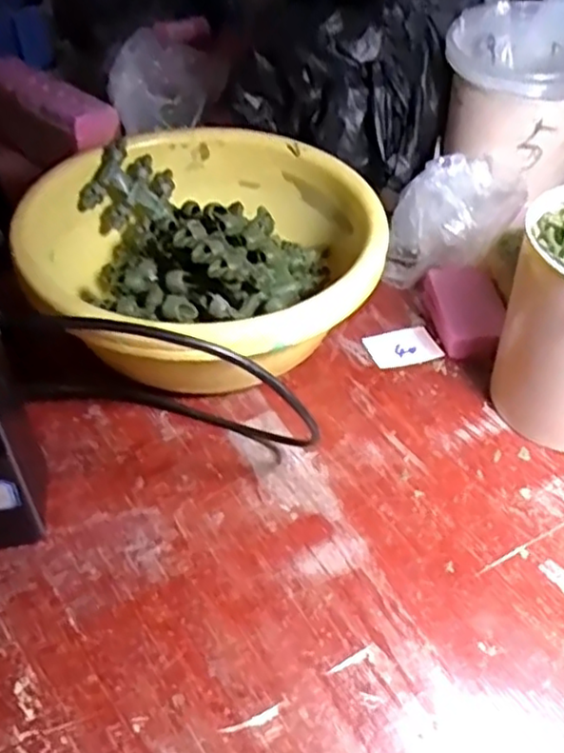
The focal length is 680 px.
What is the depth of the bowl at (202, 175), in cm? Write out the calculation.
Edge pixels: (10, 251), (386, 251)
Actual size ~ 25.3 cm
Size in the image = 386 - 10 = 376 px
Depth = focal length * actual size / size in the image = 680 * 25.3 / 376 = 45.8 cm
